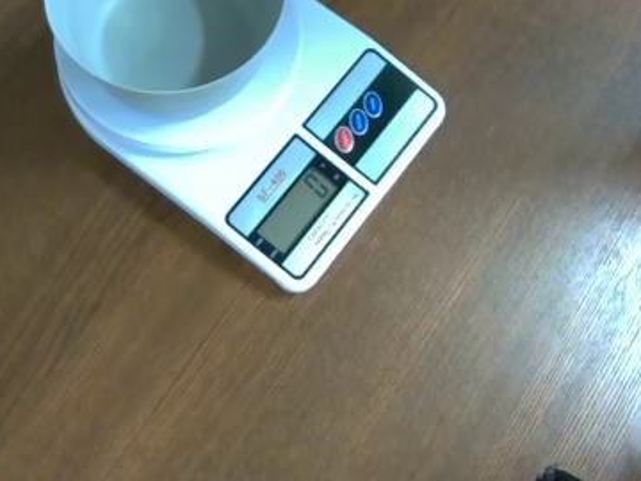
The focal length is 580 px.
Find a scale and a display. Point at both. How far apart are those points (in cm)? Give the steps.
Scale: pixel (278, 164), depth ≈ 33.2 cm
Display: pixel (303, 203), depth ≈ 33.1 cm
Offset across the image ≈ 2.7 cm
Depth offset = 33.2 − 33.1 = 0.1 cm
Straight-line distance = √(offset across the image² + depth offset²) = √(2.7² + 0.1²) = 2.7 cm
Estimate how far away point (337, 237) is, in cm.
33.0
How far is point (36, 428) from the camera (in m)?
0.320
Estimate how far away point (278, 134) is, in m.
0.335
